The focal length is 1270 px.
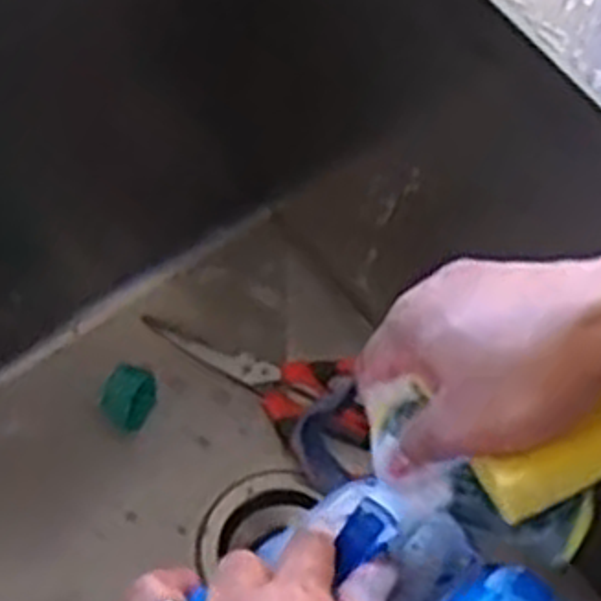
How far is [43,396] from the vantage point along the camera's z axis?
88.0cm

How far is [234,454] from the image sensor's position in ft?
2.861

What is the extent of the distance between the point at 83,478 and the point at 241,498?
11.0cm

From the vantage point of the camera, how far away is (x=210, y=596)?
0.477 metres

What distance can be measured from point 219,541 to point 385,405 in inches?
14.23

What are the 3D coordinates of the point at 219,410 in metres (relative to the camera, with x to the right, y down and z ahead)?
(-0.057, 0.078, 0.886)

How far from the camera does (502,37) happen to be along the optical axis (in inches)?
22.49

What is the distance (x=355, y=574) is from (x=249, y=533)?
352mm

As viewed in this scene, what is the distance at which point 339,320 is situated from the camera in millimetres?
952

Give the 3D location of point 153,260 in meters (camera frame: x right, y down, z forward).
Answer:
(-0.110, -0.030, 0.938)

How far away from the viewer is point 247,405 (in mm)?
886

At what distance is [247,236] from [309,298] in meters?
0.066

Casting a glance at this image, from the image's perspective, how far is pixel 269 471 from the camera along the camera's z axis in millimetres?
867

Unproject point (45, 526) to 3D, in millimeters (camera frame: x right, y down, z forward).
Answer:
(-173, 153, 843)

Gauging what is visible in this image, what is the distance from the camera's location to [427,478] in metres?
0.516

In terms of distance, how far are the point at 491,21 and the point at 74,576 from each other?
458 millimetres

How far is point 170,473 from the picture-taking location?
34.21 inches

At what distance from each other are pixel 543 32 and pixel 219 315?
413 mm
